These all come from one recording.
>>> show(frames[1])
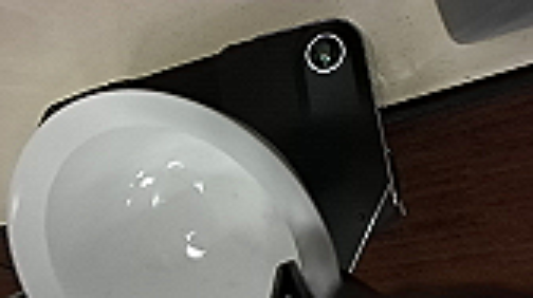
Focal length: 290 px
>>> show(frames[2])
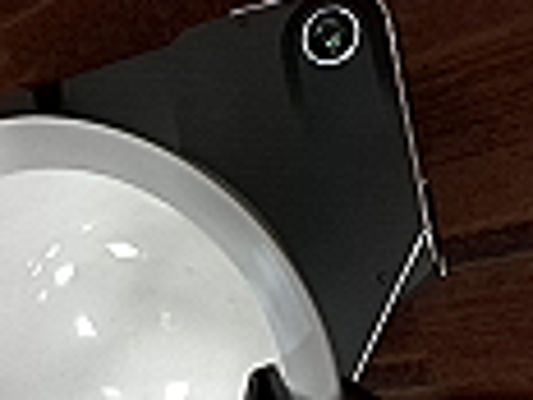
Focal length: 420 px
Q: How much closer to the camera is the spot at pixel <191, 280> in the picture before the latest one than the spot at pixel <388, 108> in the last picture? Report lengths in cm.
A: 22.7 centimetres
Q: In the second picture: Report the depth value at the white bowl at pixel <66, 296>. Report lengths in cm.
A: 15.5 centimetres
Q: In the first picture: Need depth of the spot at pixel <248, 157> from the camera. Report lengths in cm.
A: 15.3 centimetres
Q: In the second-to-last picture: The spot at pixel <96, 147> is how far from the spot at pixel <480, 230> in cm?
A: 70.1 centimetres
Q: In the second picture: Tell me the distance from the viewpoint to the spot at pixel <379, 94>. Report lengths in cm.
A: 38.5 centimetres
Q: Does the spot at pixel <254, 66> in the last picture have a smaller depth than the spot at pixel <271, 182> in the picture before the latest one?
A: no
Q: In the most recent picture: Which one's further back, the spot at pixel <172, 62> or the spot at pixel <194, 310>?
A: the spot at pixel <172, 62>
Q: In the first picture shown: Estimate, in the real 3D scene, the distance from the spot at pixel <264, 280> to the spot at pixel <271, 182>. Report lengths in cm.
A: 5.3 centimetres
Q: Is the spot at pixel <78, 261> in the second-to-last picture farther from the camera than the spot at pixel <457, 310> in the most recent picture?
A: no
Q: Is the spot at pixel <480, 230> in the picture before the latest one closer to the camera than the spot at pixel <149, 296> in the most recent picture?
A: no
